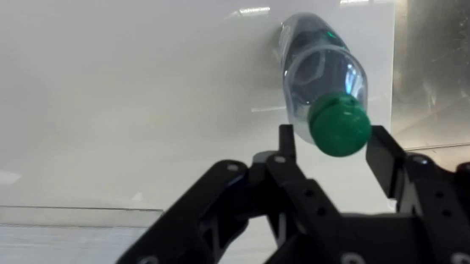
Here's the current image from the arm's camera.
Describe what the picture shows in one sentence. A black gripper reaches toward a clear bottle with a green cap, over a pale, glossy surface.
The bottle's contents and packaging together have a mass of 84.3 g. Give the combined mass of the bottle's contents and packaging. 84.3 g
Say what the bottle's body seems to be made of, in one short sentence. It seems to be made of clear plastic.
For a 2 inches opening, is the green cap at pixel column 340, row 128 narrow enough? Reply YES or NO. YES
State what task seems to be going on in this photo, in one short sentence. A black gripper seems to be picking up or placing a bottle.
